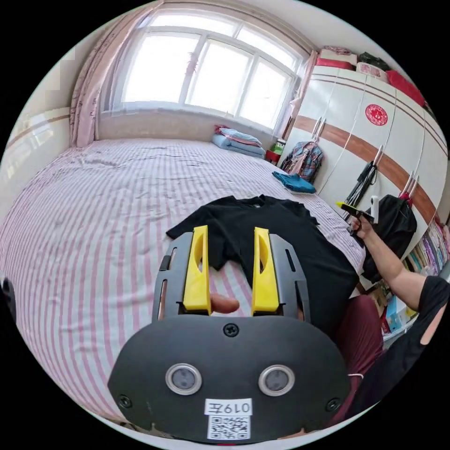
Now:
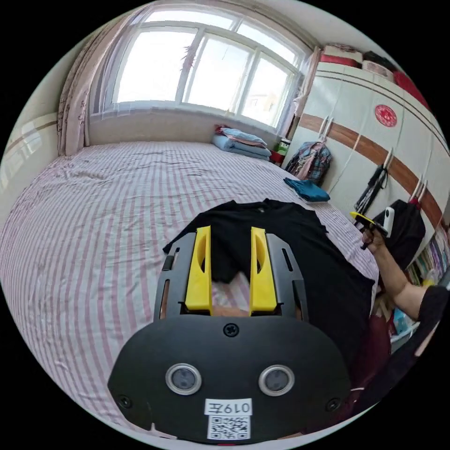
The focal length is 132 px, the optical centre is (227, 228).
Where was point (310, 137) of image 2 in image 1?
[303, 137]
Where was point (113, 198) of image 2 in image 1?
[126, 178]
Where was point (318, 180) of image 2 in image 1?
[309, 177]
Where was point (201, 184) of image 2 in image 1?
[197, 172]
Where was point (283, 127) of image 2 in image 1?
[280, 128]
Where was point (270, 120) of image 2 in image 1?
[268, 122]
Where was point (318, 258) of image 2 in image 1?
[293, 228]
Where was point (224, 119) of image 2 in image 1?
[224, 120]
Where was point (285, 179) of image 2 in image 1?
[273, 173]
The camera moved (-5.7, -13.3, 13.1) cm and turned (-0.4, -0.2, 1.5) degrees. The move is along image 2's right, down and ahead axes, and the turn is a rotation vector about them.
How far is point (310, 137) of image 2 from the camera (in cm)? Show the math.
Same point in image 1: (303, 137)
Lens distortion: too large to triangulate
Depth ≈ 162.4 cm
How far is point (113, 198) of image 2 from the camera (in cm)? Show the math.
Same point in image 1: (126, 178)
Lens distortion: too large to triangulate
Depth ≈ 45.2 cm
